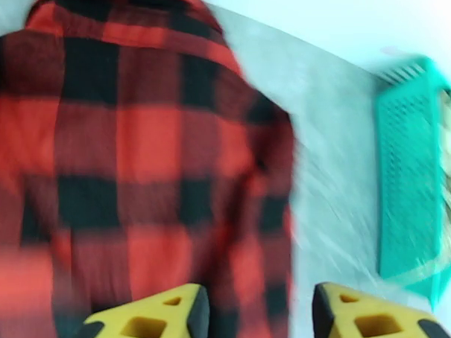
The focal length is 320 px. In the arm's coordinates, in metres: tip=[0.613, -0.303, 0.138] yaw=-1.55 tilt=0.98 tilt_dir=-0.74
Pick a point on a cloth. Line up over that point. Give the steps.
Cloth: pixel (132, 167)
Going straight down, the gripper lands at: (130, 245)
Error right in the picture ≈ -0.002 m
Error up in the picture ≈ 0.045 m
Picture right, in the arm's axes = (cos(yaw), sin(yaw)) = (cos(-1.55), sin(-1.55)) = (0.021, -1.000)
Picture up, in the arm's axes = (-sin(yaw), cos(yaw)) = (1.000, 0.021)
Move = error right × picture right + error up × picture up = -0.002 × (0.021, -1.000) + 0.045 × (1.000, 0.021) = (0.045, 0.003) m
New position = tip + move = (0.613, -0.303) + (0.045, 0.003) = (0.658, -0.300) m
Distance to move = √(0.045² + 0.003²) = 0.045 m
Lined up to begin with (within 0.02 m)? 0.045 ≥ 0.02, so no
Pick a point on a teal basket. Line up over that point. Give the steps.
Teal basket: pixel (407, 105)
Going straight down, the gripper lands at: (130, 245)
Error right in the picture ≈ 0.338 m
Error up in the picture ≈ 0.145 m
Picture right, in the arm's axes = (cos(yaw), sin(yaw)) = (cos(-1.55), sin(-1.55)) = (0.021, -1.000)
Picture up, in the arm's axes = (-sin(yaw), cos(yaw)) = (1.000, 0.021)
Move = error right × picture right + error up × picture up = 0.338 × (0.021, -1.000) + 0.145 × (1.000, 0.021) = (0.152, -0.335) m
New position = tip + move = (0.613, -0.303) + (0.152, -0.335) = (0.765, -0.638) m
Distance to move = √(0.152² + (-0.335)²) = 0.368 m
Lined up to begin with (within 0.02 m)? 0.368 ≥ 0.02, so no
